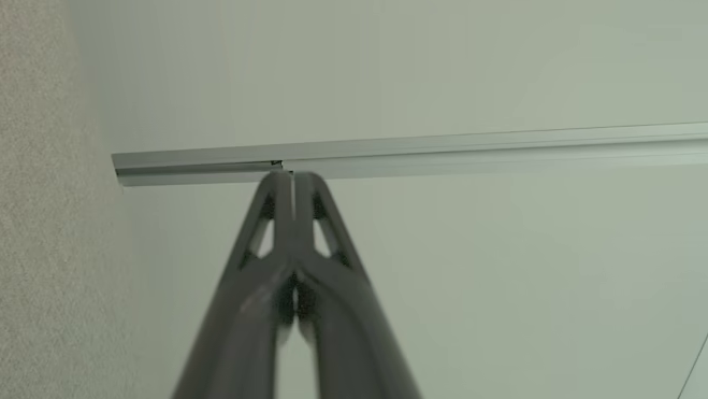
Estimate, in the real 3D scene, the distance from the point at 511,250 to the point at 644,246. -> Roughly 13.5 centimetres
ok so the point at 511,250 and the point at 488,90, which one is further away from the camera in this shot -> The point at 511,250
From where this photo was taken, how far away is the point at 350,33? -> Roughly 43.0 centimetres
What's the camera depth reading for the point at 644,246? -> Roughly 57.3 centimetres
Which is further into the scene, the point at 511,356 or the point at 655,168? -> The point at 511,356
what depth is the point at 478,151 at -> Roughly 49.2 centimetres
